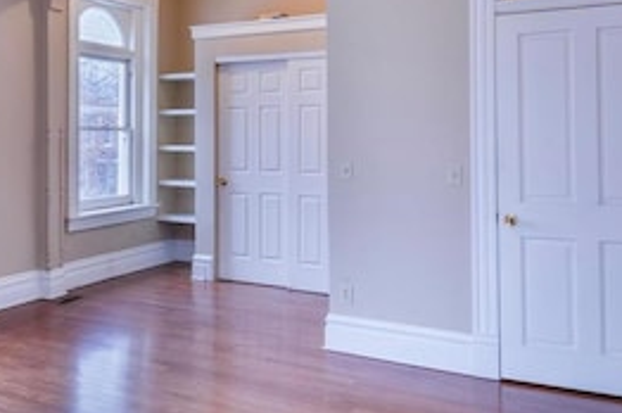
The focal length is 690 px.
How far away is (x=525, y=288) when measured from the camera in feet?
13.2

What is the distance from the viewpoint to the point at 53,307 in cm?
515

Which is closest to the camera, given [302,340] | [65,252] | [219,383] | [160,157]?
[219,383]

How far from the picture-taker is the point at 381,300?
4.33m

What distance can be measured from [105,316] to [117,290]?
0.80 meters

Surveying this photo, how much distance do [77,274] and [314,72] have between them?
2.68 m

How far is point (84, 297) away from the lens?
5456mm

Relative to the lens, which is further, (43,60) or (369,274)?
(43,60)

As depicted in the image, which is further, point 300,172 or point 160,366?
point 300,172

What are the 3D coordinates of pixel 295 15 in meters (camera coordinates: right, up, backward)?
(-0.16, 1.76, -6.25)

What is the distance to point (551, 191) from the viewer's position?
3928 millimetres

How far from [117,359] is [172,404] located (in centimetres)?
74

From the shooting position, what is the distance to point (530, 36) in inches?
152

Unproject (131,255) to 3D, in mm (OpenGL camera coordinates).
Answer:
(-1715, -454, -6496)

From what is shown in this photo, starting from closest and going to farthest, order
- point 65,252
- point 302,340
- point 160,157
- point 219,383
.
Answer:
point 219,383
point 302,340
point 65,252
point 160,157

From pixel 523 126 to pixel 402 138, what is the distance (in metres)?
0.65

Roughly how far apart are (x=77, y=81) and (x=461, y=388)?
3.75 m

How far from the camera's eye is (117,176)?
6.55 m

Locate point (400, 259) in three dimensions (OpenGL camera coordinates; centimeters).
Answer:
(48, -29, -427)

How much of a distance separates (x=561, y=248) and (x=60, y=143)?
3.72m

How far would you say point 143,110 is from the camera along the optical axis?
21.9 feet

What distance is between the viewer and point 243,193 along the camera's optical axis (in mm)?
6391
